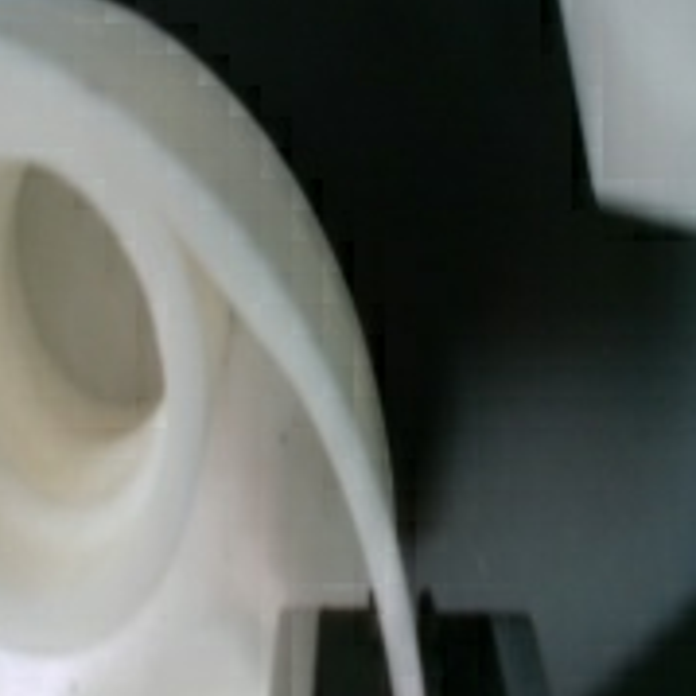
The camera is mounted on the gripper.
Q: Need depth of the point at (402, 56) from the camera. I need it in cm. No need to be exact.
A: 8 centimeters
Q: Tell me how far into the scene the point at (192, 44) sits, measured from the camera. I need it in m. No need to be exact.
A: 0.08 meters
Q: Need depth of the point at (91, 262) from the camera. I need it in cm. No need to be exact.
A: 7 centimeters
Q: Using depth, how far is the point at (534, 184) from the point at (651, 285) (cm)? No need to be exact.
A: 2 centimeters
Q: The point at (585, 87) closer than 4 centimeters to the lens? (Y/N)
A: N
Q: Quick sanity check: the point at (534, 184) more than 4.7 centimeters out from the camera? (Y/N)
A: Y
